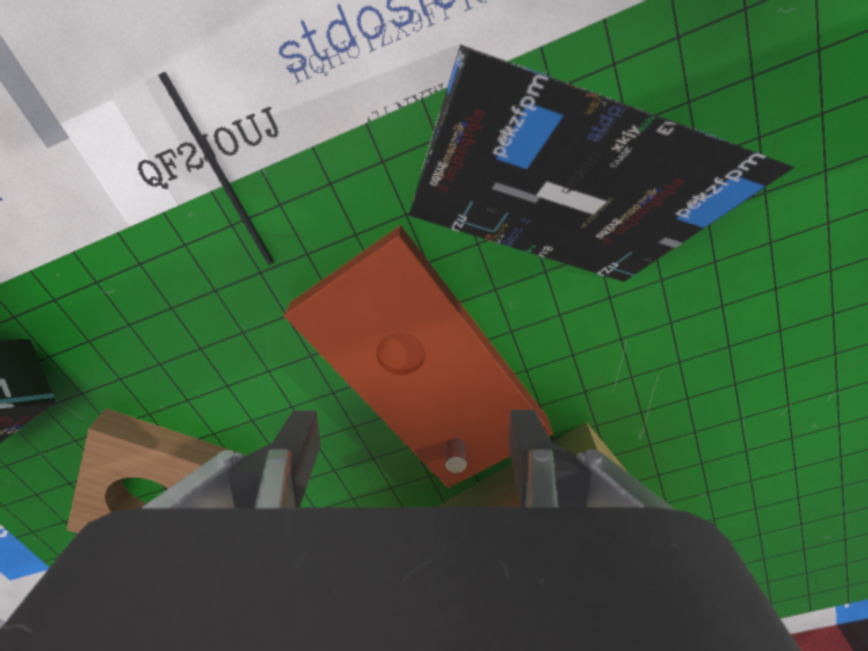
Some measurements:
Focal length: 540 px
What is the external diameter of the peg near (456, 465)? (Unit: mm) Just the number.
9
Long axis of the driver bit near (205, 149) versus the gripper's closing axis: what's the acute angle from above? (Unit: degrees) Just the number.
69
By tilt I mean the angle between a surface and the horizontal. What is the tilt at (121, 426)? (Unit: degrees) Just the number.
90
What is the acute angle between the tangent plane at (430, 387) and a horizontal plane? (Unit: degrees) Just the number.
0
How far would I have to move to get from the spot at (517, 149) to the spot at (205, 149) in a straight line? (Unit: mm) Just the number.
105
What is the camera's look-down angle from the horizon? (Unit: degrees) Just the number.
61
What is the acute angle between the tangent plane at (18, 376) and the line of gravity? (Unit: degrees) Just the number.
0
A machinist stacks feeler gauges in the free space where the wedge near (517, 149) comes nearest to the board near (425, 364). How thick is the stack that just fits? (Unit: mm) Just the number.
4
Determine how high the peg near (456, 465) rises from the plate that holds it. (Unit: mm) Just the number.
12
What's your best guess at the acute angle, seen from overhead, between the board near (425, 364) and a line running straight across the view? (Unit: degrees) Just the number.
55
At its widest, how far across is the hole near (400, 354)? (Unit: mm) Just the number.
19
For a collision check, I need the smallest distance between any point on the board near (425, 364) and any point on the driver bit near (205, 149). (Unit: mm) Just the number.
16
